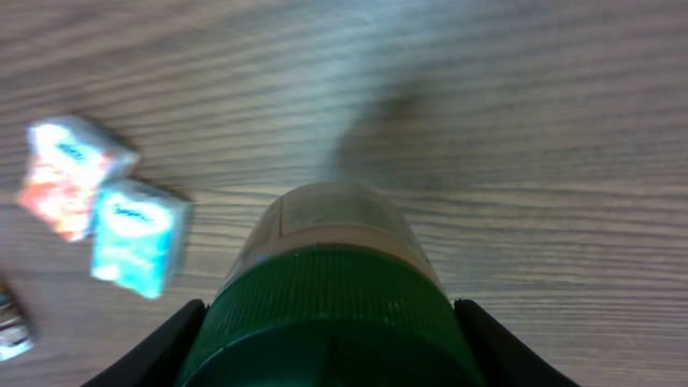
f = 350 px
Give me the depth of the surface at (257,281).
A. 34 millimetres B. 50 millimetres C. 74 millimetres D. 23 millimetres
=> C. 74 millimetres
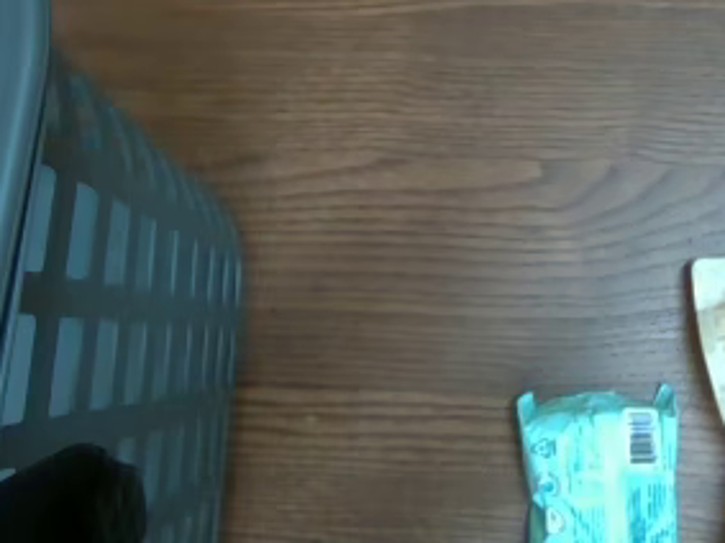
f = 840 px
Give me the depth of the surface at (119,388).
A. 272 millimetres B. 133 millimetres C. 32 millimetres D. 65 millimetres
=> A. 272 millimetres
